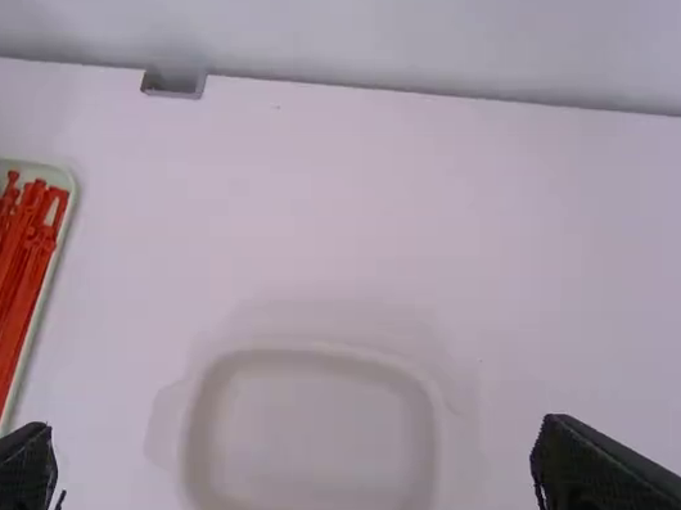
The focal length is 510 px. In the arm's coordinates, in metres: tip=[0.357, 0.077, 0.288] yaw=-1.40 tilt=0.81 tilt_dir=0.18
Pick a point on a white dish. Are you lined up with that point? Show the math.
White dish: at (312, 442)
Where the gripper would land if it went straight down: (307, 449)
Offset right in the picture ~ 0.004 m
Offset up in the picture ~ 0.005 m
Picture right, in the arm's axes = (cos(yaw), sin(yaw)) = (cos(-1.40), sin(-1.40)) = (0.170, -0.985)
Picture up, in the arm's axes = (-sin(yaw), cos(yaw)) = (0.985, 0.170)
Move = offset right * picture right + offset up * picture up = 0.004 * (0.170, -0.985) + 0.005 * (0.985, 0.170) = (0.006, -0.003) m
Target = tip + move = (0.357, 0.077) + (0.006, -0.003) = (0.363, 0.074) m
Distance to move = sqrt(0.006**2 + (-0.003)**2) = 0.007 m
Lined up (within 0.02 m)? 0.007 < 0.02, so yes
